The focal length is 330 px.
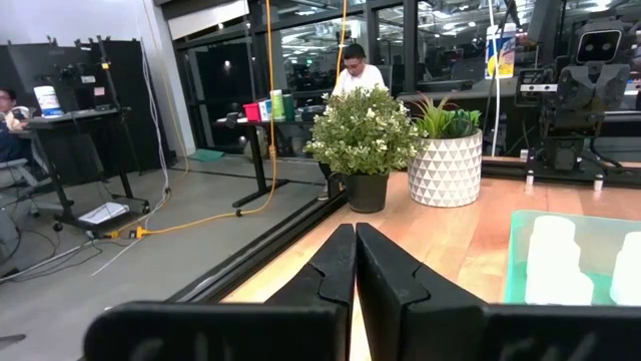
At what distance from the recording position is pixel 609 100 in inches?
17.69

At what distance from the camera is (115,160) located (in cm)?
383.7

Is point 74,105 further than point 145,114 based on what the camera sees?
No

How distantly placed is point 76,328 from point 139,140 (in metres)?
3.023

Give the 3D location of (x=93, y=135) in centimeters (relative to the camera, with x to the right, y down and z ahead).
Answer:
(-256.9, -53.5, 358.9)

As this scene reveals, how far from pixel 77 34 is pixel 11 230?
238.1cm

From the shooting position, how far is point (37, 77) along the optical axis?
3.197 meters

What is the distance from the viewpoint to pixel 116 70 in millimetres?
3882

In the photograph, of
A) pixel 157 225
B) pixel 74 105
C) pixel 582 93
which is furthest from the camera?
pixel 74 105

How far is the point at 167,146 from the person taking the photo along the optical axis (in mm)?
4756

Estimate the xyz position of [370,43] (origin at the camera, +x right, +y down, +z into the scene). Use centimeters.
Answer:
(52.2, -156.0, 359.6)

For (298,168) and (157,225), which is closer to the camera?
(157,225)

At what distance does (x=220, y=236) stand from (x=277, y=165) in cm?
184.4

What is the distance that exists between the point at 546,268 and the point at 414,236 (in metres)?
0.220

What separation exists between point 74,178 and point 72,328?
228.7cm

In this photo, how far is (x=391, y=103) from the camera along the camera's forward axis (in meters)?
0.525

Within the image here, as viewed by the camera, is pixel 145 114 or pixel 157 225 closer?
pixel 157 225

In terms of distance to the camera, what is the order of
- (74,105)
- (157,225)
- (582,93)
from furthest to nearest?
(74,105) > (157,225) > (582,93)

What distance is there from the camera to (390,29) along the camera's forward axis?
3.528m

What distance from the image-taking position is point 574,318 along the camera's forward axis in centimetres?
3.4

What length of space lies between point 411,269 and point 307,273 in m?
0.023

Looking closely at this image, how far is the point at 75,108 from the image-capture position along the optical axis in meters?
3.245

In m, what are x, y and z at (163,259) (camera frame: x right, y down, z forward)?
(-1.158, 0.547, 2.339)
